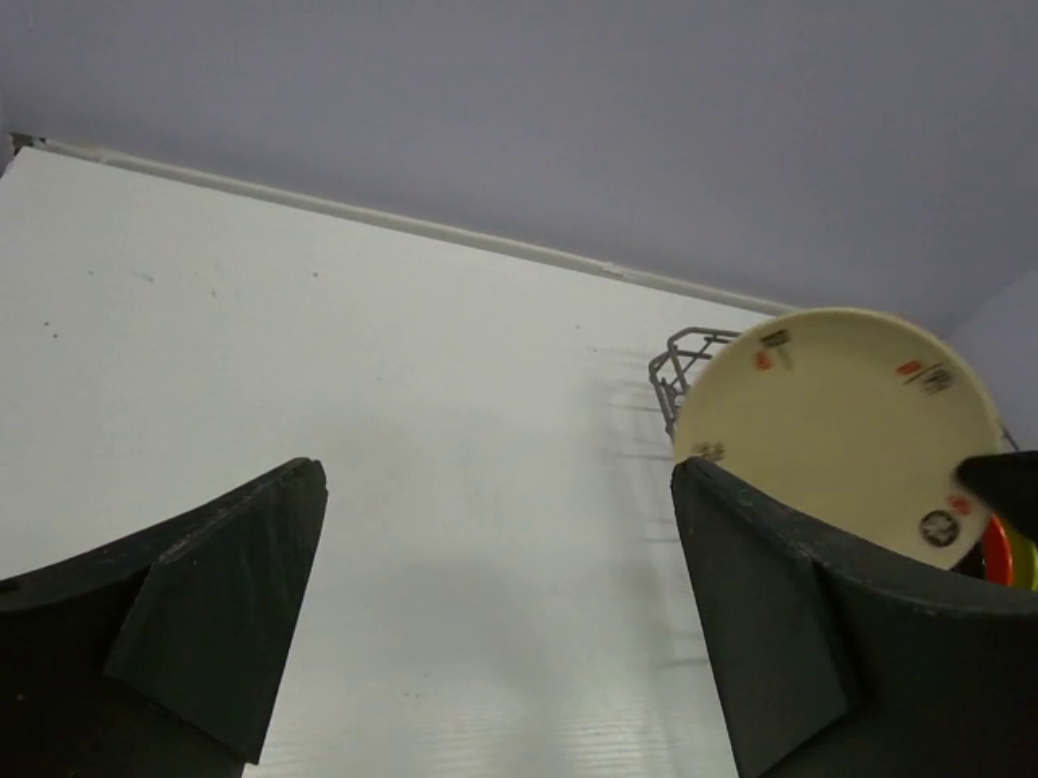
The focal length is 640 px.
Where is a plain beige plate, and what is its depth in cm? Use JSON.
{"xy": [845, 412], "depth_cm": 32.3}
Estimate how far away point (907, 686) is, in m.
0.06
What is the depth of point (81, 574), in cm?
8.0
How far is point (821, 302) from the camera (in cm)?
87.3
